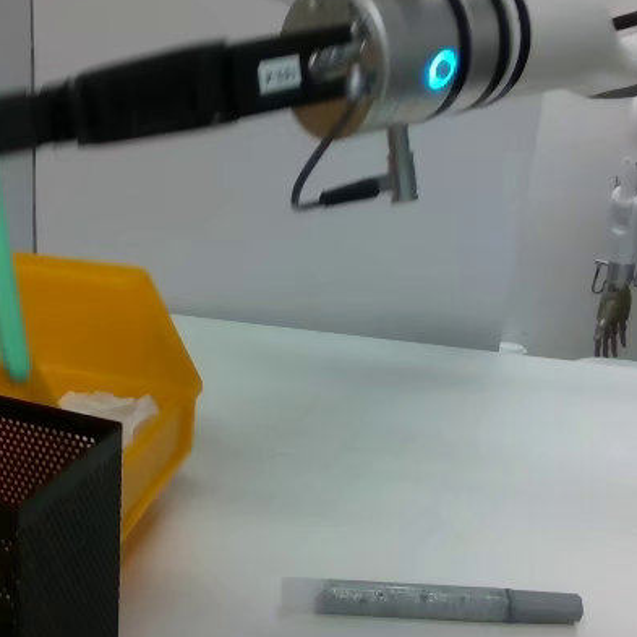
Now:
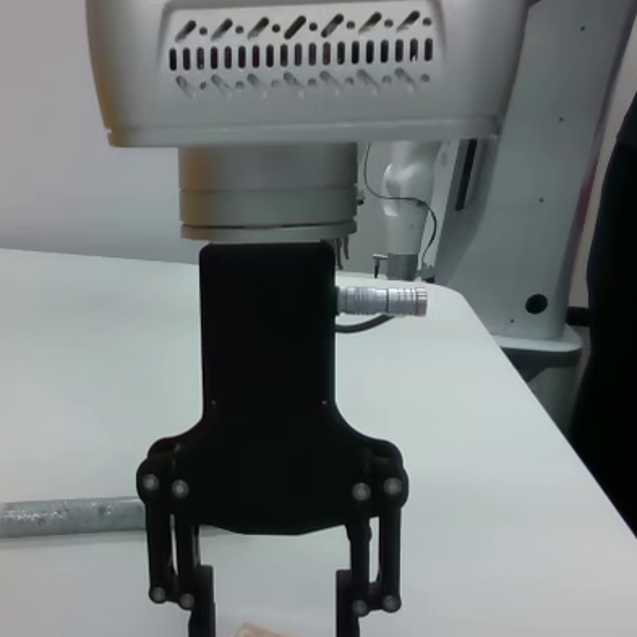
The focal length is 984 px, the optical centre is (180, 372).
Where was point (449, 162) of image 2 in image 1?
out of view
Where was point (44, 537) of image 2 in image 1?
[365, 617]
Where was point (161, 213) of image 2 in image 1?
[453, 298]
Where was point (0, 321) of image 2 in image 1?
[299, 400]
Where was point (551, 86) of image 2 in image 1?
out of view
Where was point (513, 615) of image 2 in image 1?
out of view
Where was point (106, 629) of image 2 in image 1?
out of view
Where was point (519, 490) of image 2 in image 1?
out of view
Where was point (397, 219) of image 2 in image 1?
out of view
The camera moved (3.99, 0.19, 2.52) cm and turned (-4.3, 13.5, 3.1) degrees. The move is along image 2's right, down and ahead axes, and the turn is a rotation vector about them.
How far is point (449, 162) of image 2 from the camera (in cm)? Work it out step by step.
Match in image 1: out of view, so can't triangulate
Depth ≈ 202.0 cm
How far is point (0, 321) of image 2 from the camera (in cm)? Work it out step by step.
Match in image 1: (299, 400)
Lens distortion: small
With the camera's turn undone = (299, 400) rotated by (4.3, -13.5, -3.1) degrees = (65, 326)
Parallax in x = 65 - 0 = 65 px
Pixels from centre = 65 - 180 = -115 px
Depth = (focal length * move right - pixels from centre * move ahead) / parallax = (984 * 3.99 - (-115) * 2.52) / 65 = (3926.16 - (-289.8)) / 65 = 4215.96 / 65 = 64.9 cm
